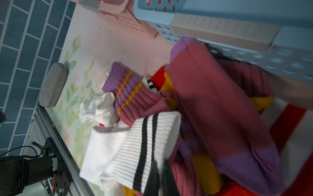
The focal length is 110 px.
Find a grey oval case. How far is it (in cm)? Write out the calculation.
Location: (52, 85)
Edges: (44, 106), (62, 63)
Apparent span = sqrt((62 - 44)^2 + (106 - 63)^2) = 47 px
Real span ≈ 16.5 cm
Depth = focal length * real span / apparent span = 110 * 16.5 / 47 = 38.6 cm
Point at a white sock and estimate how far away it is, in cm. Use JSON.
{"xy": [148, 139], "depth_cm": 11.2}
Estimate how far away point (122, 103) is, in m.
0.20
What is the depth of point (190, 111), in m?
0.13
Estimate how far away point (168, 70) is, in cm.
14.7
